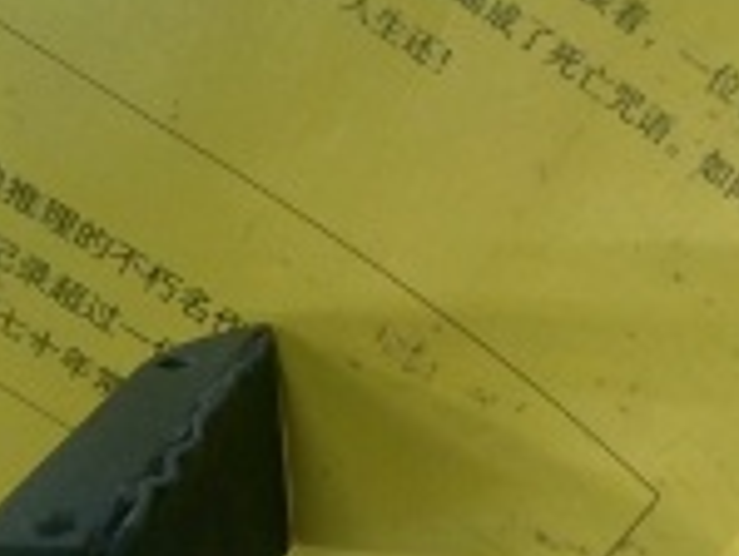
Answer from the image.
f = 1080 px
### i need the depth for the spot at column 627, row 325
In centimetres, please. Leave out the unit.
9.2

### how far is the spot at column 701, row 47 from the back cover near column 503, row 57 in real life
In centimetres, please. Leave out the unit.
1.7

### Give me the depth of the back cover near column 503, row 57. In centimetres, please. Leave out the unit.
9.3

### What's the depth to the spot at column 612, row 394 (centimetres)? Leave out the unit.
9.4

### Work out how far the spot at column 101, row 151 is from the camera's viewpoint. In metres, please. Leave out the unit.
0.106

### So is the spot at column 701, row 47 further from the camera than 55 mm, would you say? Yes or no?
yes

